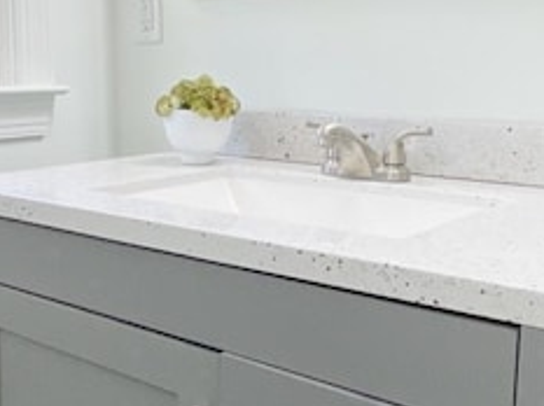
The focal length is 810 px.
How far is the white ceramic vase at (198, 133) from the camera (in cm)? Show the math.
Endpoints: (162, 126), (234, 126)
True size ≈ 12.9 cm
Apparent size = 234 − 162 = 72 px
Depth = focal length × true size ÷ apparent size = 810 × 12.9 ÷ 72 = 145.1 cm
